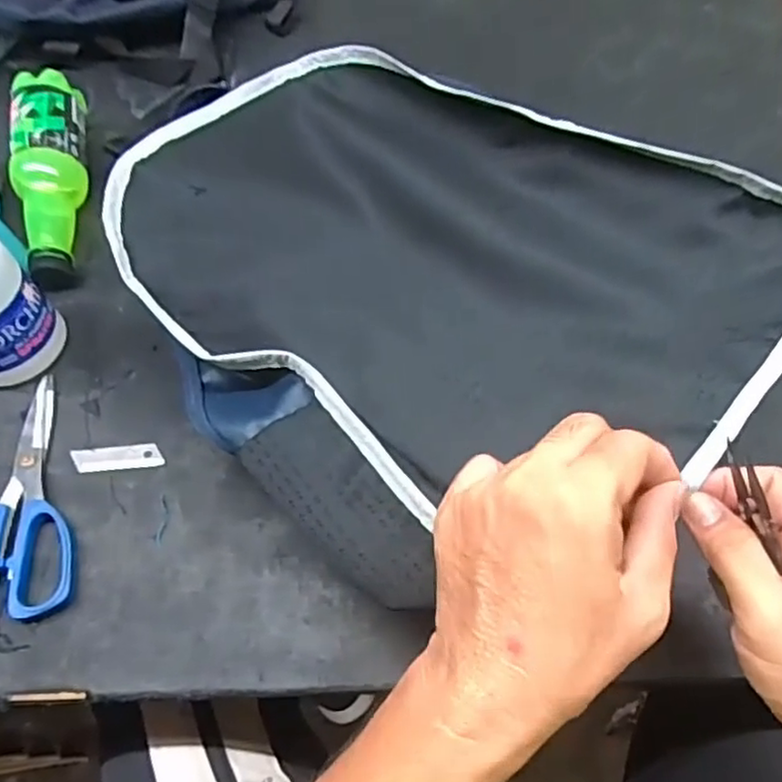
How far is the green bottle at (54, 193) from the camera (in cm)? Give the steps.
Edge pixels: (48, 68), (48, 291)
Physical size ≈ 18.5 cm
Size in pixels = 291 - 68 = 223 px
Focal length ≈ 660 px
Distance = focal length * physical size / size in pixels = 660 * 18.5 / 223 = 54.8 cm
